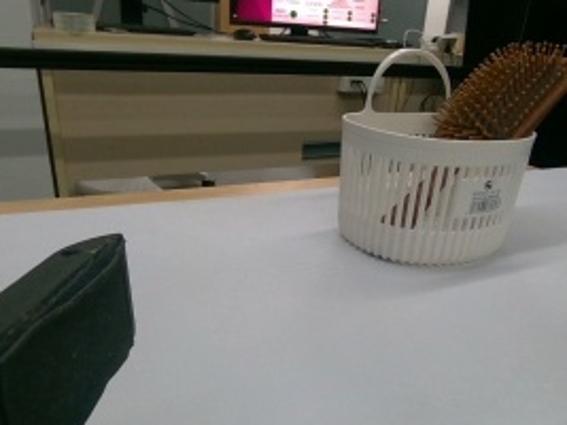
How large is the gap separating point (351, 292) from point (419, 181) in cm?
9.3

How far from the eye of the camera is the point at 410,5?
9.911 ft

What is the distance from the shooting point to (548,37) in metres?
1.18

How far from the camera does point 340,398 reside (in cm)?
22.2

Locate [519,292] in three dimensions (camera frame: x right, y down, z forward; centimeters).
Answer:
(17.0, 5.8, 32.3)

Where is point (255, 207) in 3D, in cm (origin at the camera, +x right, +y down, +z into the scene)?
(-2.7, -0.5, 46.1)

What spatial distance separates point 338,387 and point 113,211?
0.29 meters

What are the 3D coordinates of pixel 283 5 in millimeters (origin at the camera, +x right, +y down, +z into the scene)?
(1, -782, 1754)

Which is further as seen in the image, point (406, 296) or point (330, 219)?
point (330, 219)

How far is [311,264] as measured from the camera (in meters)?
0.35

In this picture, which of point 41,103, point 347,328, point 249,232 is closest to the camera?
point 347,328

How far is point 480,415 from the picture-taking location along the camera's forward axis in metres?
0.21

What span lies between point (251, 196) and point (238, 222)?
0.07m

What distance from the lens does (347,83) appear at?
5.290 feet

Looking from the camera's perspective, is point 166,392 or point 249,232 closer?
point 166,392

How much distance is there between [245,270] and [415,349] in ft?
0.44

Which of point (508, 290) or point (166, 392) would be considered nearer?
point (166, 392)

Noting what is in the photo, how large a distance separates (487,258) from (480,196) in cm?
7.0

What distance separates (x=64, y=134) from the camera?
1351 mm

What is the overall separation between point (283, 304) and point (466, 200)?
0.15 meters

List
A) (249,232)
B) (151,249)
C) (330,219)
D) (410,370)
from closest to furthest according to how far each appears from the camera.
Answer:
(410,370)
(151,249)
(249,232)
(330,219)

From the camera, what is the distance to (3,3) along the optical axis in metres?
1.16

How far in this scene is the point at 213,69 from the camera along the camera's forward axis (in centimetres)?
111.5
